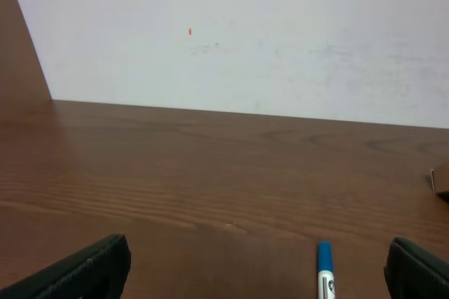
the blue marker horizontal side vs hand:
right
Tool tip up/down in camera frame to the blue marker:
down
